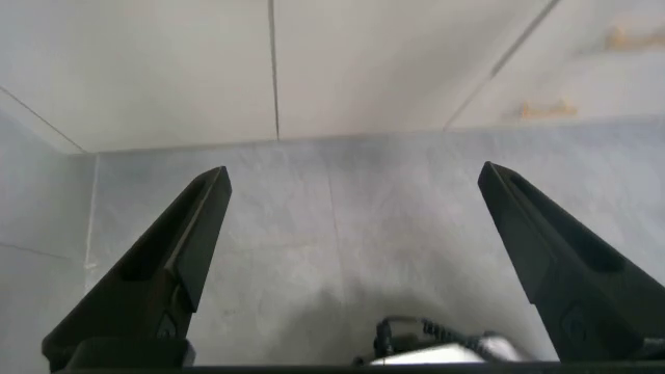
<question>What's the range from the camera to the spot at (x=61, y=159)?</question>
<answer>67.3 cm</answer>
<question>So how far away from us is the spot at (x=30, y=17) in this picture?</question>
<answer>38.4 cm</answer>
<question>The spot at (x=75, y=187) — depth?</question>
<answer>70.8 cm</answer>
